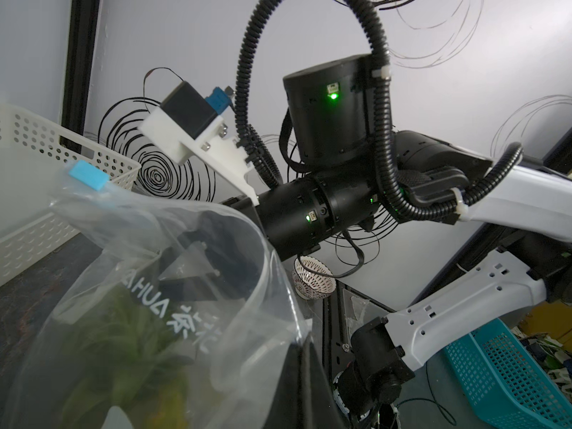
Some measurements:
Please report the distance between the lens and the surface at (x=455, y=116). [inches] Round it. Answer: 19 inches
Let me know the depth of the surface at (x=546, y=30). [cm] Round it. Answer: 42 centimeters
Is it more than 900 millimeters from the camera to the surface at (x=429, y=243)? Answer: No
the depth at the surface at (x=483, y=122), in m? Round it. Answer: 0.49 meters
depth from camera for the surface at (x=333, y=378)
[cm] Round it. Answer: 43 centimeters
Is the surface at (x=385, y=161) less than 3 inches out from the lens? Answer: No
